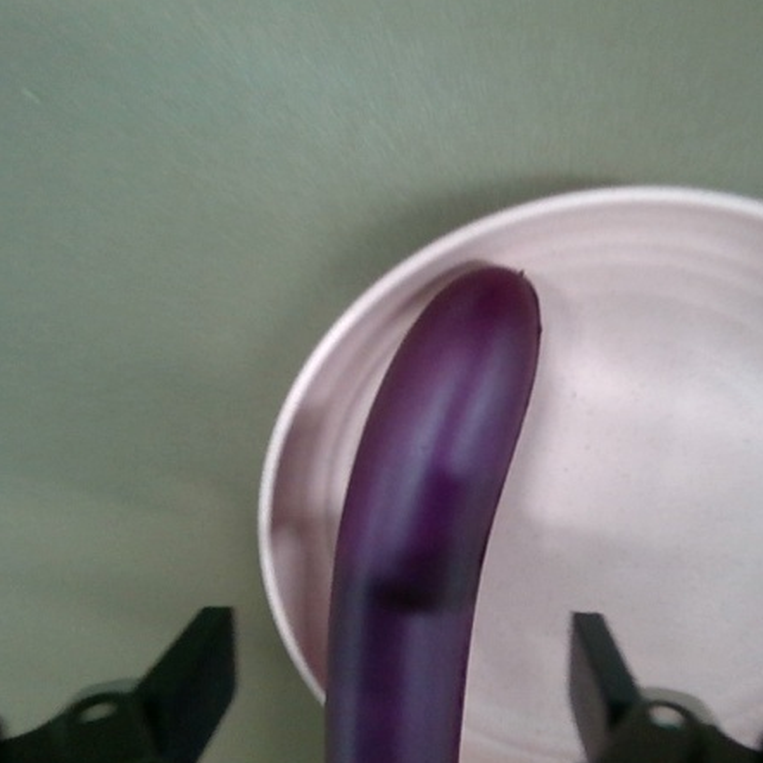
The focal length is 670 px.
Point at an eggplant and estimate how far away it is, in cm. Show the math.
Position in the image: (441, 434)
Endpoints: (341, 526), (483, 552)
Size in pixels = sqrt((483 - 341)^2 + (552 - 526)^2) = 144 px
Actual size ≈ 3.5 cm
Depth = focal length * actual size / size in pixels = 670 * 3.5 / 144 = 16.3 cm
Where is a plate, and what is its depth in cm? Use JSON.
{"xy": [751, 477], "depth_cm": 18.9}
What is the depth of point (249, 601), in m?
0.230
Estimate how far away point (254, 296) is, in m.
0.197
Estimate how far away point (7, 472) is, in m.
0.225
